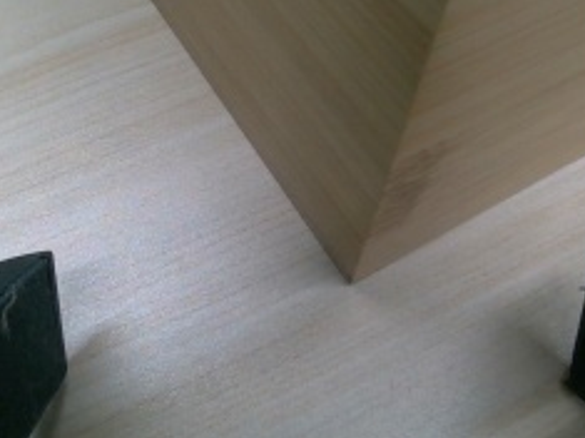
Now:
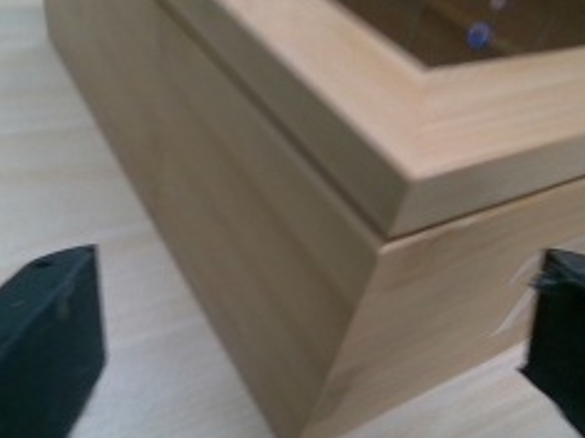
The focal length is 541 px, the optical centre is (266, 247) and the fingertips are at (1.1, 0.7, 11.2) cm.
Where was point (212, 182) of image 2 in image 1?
out of view
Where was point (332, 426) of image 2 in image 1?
[405, 237]
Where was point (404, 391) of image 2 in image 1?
[506, 184]
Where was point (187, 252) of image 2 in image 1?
[198, 33]
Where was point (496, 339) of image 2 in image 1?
out of view
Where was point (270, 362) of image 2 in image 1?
[315, 165]
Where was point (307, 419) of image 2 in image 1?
[368, 230]
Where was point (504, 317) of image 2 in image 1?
out of view
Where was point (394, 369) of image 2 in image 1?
[493, 152]
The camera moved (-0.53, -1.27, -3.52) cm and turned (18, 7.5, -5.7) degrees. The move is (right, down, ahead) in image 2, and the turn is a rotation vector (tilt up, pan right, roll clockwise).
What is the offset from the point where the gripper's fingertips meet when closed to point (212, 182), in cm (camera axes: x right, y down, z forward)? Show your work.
In image 1: out of view, so can't triangulate
Depth ~ 13.2 cm
Right of the camera = (x - centre x) * depth / focal length = (212 - 266) * 13.2 / 541 = -1.3 cm
Down from the camera = (y - centre y) * depth / focal length = (182 - 247) * 13.2 / 541 = -1.6 cm
Offset = (right, down, depth) - fingertips = (-1.3, -1.6, 13.2) - (1.1, 0.7, 11.2) = (-2.4, -2.3, 2.0) cm
If I closed now, would that point be between the fingertips? no
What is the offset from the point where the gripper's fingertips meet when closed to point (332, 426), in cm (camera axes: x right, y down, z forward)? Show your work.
In image 1: (405, 237)
Lens distortion: small
Corrected for the turn = (405, 237) rotated by (-18, -7.5, 5.7) degrees = (328, 421)
Shift in y = 421 - 426 = -5 px, too small to triangulate
Depth ~ 13.2 cm
Right of the camera = (x - centre x) * depth / focal length = (332 - 266) * 13.2 / 541 = 1.6 cm
Down from the camera = (y - centre y) * depth / focal length = (426 - 247) * 13.2 / 541 = 4.4 cm
Offset = (right, down, depth) - fingertips = (1.6, 4.4, 13.2) - (1.1, 0.7, 11.2) = (0.5, 3.7, 2.0) cm
If I closed now, would that point be between the fingertips? no
